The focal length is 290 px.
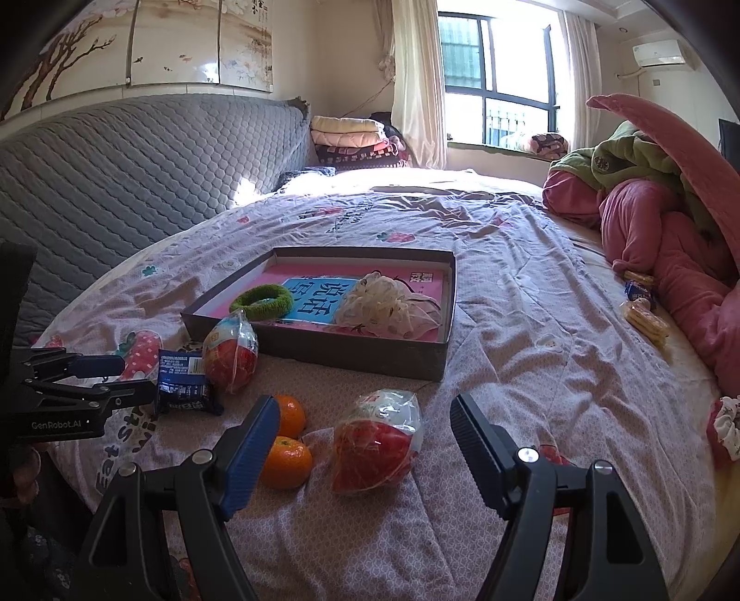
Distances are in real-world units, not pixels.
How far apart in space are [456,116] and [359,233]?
3.226 meters

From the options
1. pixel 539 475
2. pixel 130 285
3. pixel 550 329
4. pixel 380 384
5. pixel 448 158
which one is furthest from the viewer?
pixel 448 158

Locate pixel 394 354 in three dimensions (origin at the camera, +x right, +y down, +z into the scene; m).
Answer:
(0.022, 0.025, 0.225)

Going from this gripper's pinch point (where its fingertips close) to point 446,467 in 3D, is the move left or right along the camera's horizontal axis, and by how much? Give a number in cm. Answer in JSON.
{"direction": "right", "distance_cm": 5.0}

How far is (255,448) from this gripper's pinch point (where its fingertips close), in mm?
59

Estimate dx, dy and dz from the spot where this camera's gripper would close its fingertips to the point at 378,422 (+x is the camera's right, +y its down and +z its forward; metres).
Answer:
(0.005, 0.017, 0.017)

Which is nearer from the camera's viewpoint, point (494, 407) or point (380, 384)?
point (494, 407)

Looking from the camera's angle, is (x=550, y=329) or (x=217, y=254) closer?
(x=550, y=329)

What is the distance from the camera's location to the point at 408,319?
24.3 cm

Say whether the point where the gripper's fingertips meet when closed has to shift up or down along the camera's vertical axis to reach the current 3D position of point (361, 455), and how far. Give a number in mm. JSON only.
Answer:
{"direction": "down", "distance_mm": 32}

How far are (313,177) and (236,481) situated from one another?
1262 mm

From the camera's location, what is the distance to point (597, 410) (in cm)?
17.8

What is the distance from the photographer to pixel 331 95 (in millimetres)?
2143

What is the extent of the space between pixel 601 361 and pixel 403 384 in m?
0.206

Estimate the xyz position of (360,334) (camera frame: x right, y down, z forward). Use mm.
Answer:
(-7, 11, 279)

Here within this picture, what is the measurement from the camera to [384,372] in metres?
0.238

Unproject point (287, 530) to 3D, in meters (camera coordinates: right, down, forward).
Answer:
(-0.047, 0.122, 0.131)

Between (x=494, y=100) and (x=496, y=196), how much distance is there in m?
2.931

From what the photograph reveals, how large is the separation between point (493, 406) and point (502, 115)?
3.745 metres

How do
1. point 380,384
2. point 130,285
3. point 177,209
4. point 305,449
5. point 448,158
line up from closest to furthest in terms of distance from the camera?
point 305,449
point 380,384
point 130,285
point 177,209
point 448,158

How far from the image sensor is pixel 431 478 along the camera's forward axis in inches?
6.16

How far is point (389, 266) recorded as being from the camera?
0.419 m

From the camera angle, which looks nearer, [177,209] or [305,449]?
[305,449]

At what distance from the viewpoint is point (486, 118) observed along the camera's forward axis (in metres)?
2.533

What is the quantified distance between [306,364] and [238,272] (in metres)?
0.224

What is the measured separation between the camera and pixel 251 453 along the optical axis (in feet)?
0.267

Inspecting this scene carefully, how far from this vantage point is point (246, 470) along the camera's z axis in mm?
76
